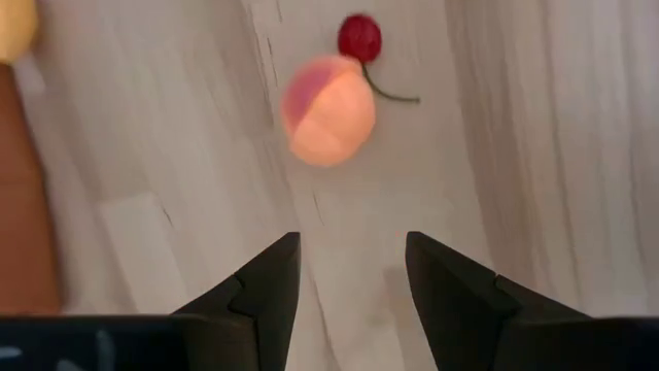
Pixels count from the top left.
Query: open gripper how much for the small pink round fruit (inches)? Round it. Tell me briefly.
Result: About 2 inches, judging by the image.
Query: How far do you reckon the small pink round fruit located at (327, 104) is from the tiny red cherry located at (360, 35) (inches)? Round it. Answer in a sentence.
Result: The distance is about 2 inches.
